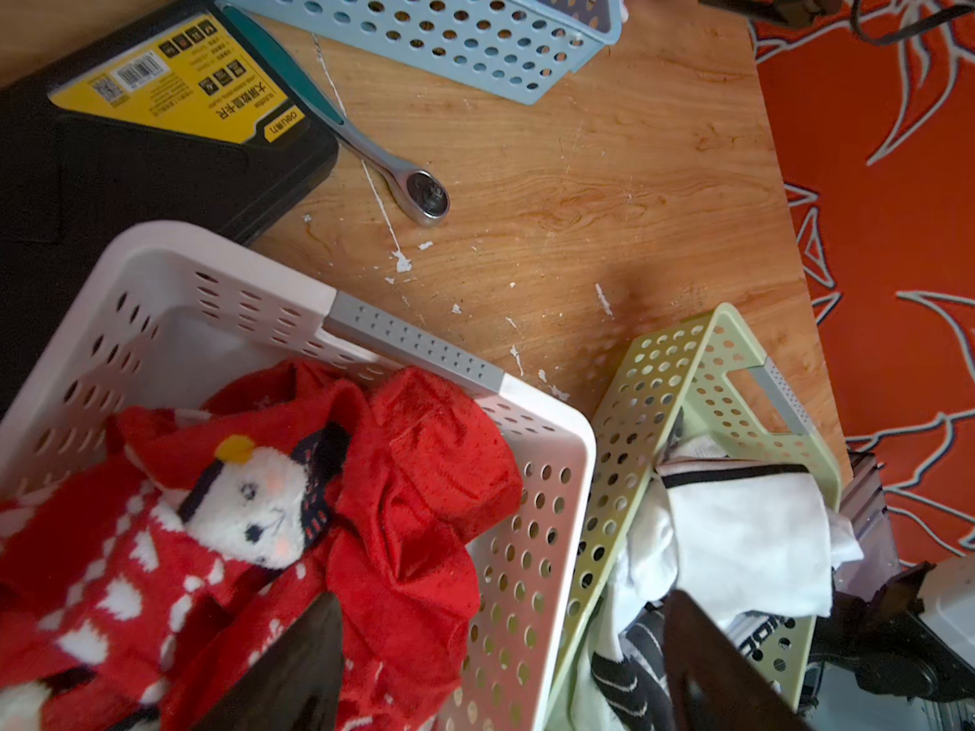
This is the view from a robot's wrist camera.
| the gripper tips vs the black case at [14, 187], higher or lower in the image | lower |
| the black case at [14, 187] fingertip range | 0.229 m |
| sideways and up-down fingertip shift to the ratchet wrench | left by 0.050 m, up by 0.062 m |
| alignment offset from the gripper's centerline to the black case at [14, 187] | left by 0.185 m, up by 0.073 m |
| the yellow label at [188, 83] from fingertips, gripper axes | left by 0.142 m, up by 0.109 m, forward by 0.168 m |
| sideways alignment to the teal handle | left by 0.121 m |
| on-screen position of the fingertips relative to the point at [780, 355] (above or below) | below |
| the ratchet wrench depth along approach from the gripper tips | 0.219 m |
